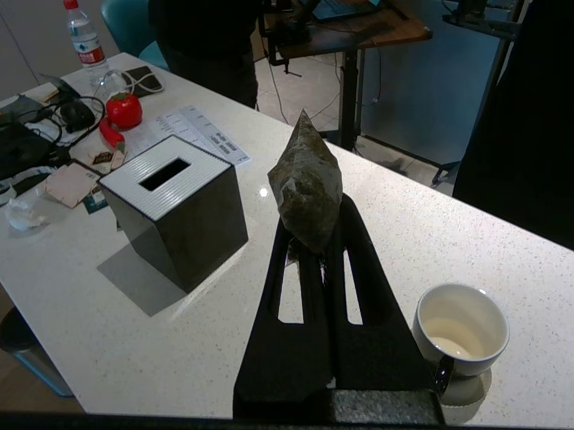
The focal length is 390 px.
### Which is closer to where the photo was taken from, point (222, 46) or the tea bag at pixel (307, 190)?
the tea bag at pixel (307, 190)

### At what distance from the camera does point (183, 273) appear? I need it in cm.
53.5 centimeters

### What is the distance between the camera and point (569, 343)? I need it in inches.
17.7 inches

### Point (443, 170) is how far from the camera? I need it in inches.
71.3 inches

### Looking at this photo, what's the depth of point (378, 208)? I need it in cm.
64.6 centimeters

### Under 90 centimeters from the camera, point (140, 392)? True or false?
true

